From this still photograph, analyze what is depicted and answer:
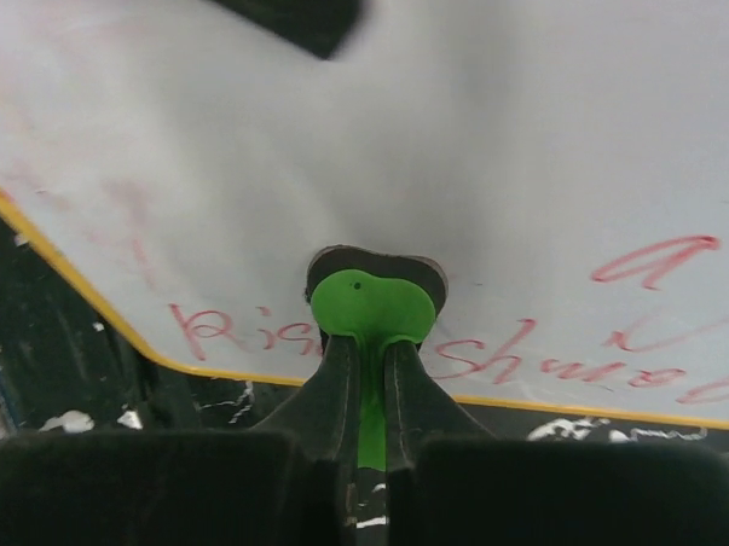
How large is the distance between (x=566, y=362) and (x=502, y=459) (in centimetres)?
15.1

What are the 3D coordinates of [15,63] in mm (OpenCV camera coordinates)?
(-71, -42, 107)

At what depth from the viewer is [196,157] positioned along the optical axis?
0.386 ft

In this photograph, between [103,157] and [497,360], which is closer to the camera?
[103,157]

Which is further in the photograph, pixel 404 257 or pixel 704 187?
pixel 404 257

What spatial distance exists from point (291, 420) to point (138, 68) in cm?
7.5

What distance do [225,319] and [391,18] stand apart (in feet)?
0.414

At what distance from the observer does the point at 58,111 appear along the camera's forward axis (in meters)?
0.116

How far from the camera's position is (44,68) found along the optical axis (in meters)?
0.107

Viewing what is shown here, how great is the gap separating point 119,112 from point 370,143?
0.055 metres

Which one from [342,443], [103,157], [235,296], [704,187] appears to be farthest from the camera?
[235,296]

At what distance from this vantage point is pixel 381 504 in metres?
0.237

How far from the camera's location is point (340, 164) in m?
0.114

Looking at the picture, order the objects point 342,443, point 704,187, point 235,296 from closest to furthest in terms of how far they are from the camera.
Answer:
1. point 342,443
2. point 704,187
3. point 235,296

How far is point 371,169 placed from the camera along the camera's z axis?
0.374 ft

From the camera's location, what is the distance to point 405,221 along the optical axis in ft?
0.414

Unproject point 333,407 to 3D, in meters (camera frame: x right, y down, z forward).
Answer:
(-0.005, 0.023, 0.089)

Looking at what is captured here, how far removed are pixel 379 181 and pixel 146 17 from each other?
5.4cm

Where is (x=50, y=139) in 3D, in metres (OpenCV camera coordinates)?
(-0.073, -0.031, 0.123)

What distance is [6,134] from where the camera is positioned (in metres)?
0.124

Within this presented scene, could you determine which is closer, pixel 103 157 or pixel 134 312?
pixel 103 157

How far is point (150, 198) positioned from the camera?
0.441 feet

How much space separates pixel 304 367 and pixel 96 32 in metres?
0.134
